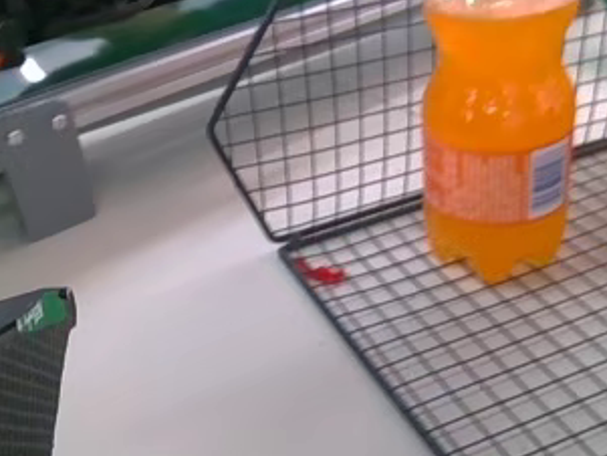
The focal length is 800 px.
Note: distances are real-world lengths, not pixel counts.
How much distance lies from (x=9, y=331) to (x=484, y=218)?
0.268 m

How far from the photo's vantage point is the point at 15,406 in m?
0.079

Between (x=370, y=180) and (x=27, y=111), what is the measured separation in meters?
0.180

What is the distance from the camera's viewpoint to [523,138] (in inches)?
12.13

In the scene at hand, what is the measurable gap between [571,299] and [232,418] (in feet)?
0.484

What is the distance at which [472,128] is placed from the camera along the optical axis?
310mm

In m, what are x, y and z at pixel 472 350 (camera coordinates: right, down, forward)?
(0.066, 0.048, 0.311)

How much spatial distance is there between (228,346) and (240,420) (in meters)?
0.045

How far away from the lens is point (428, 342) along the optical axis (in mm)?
317

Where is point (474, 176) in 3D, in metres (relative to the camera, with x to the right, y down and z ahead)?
(0.068, -0.020, 0.318)

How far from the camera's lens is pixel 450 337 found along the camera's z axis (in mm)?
318

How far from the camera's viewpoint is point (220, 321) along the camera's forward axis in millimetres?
344

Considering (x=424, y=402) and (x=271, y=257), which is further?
(x=271, y=257)

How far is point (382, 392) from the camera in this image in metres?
0.296

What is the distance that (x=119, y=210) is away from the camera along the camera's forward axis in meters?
0.443

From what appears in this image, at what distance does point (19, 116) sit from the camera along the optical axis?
1.292 ft

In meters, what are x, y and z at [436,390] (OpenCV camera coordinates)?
(0.049, 0.060, 0.294)

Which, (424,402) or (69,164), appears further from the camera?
(69,164)

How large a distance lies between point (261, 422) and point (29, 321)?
21.2 centimetres
